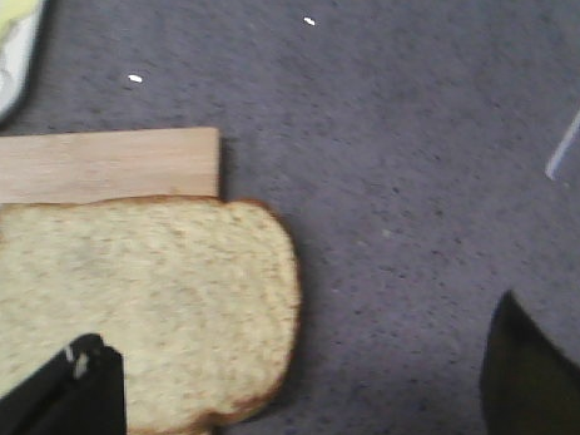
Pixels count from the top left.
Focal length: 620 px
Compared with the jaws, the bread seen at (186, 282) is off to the left.
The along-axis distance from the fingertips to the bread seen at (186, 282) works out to sixteen centimetres.
